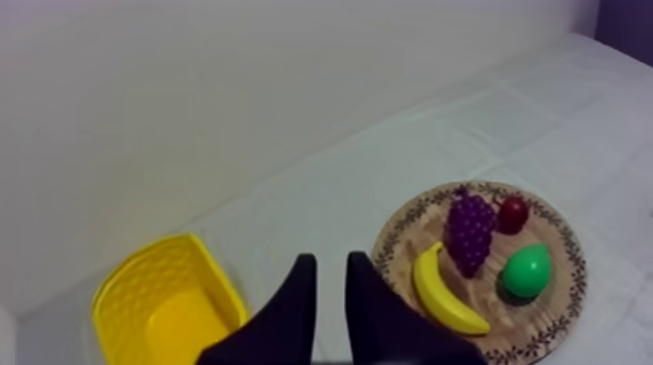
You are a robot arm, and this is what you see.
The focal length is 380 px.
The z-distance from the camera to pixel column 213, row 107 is 59.4 cm.
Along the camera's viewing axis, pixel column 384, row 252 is 55.2 cm out.
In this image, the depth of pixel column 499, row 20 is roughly 83.9 cm.
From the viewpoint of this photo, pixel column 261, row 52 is 58.9 cm away.
